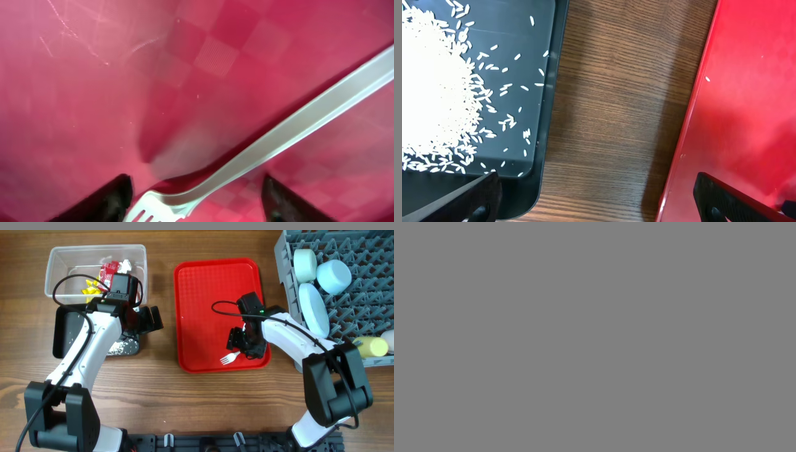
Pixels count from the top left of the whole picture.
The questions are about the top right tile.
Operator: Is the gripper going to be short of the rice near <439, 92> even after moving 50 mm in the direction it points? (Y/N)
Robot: Y.
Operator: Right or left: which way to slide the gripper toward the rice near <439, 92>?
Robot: left
